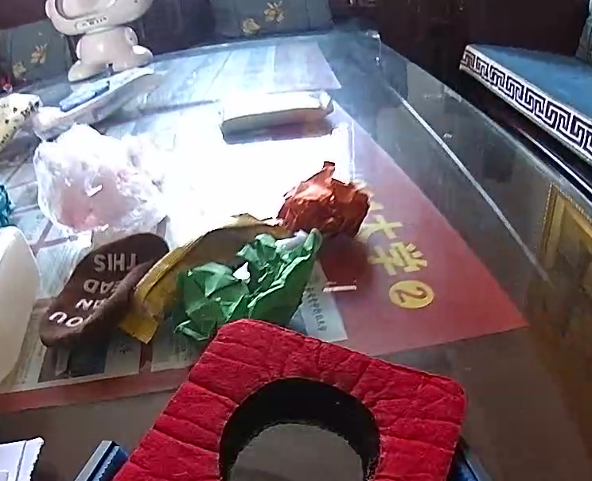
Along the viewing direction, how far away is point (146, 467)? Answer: about 9.3 cm
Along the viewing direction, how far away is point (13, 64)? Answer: about 194.3 cm
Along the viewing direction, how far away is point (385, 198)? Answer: about 35.8 cm
